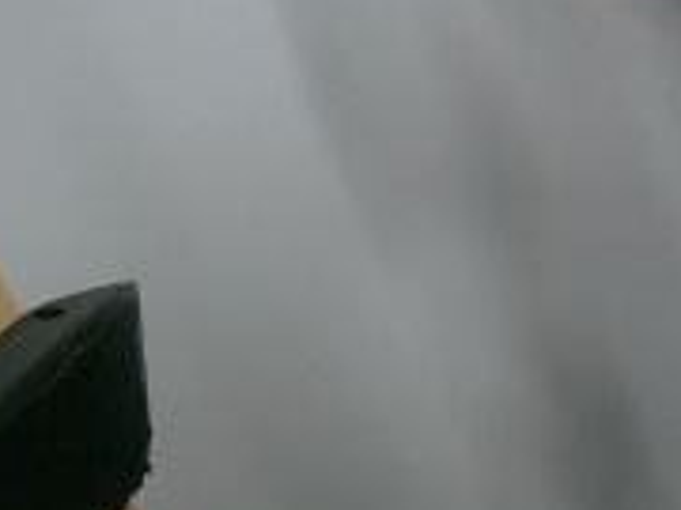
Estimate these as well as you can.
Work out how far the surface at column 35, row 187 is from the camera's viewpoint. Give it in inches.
Close to 6.9 in.
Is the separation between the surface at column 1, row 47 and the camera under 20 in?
yes
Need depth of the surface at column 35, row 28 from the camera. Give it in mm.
Estimated at 167 mm.
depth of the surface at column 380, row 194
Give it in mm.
Maybe 165 mm.
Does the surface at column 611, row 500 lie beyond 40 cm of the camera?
no
